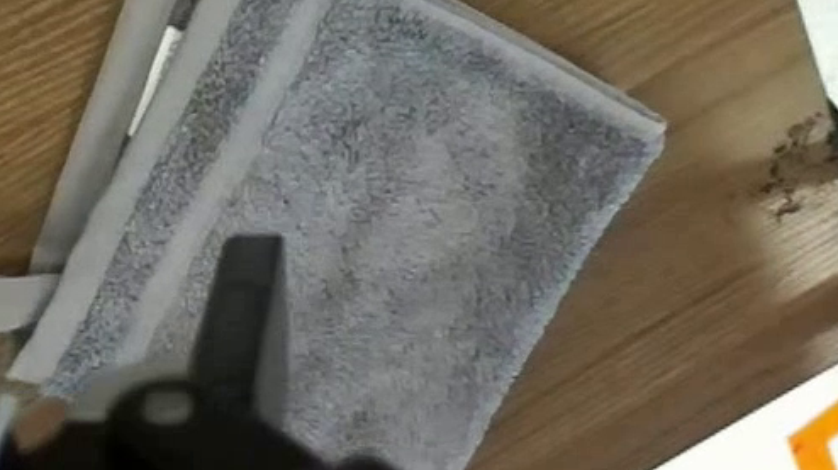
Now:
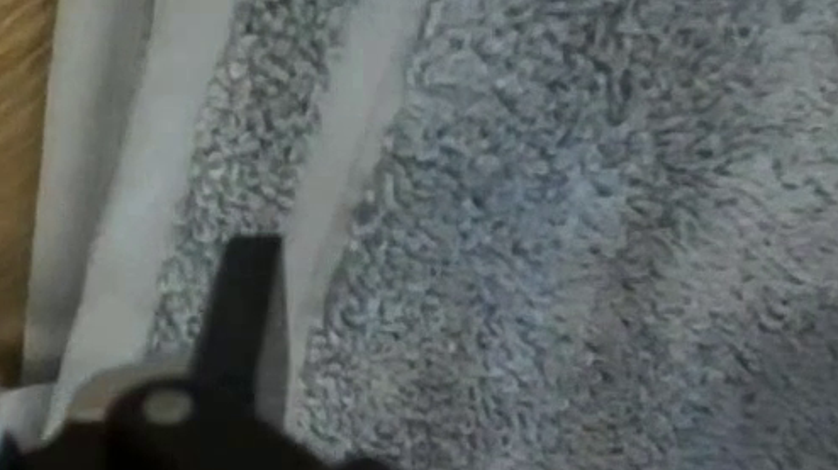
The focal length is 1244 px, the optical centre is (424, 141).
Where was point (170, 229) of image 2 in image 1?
[135, 200]
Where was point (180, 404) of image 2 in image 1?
on the gripper
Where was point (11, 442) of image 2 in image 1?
on the gripper
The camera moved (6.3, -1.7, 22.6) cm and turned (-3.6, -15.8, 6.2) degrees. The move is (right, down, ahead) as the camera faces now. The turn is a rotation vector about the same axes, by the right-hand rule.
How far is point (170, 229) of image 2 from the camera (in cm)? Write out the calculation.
Match in image 1: (135, 200)
Lens distortion: small
Corrected for the turn = (135, 200) rotated by (3.6, 15.8, -6.2) degrees = (486, 133)
Parallax in x = 486 - 170 = 316 px
Pixels from centre = 486 - 424 = 62 px
Depth = (focal length * move right - pixels from centre * move ahead) / parallax = (1244 * 6.3 - 62 * 22.6) / 316 = (7837.2 - 1401.2) / 316 = 6436 / 316 = 20.4 cm
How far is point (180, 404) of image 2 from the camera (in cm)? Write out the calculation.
Match in image 1: it moves with the camera, so can't triangulate
Estimated depth: about 11.3 cm
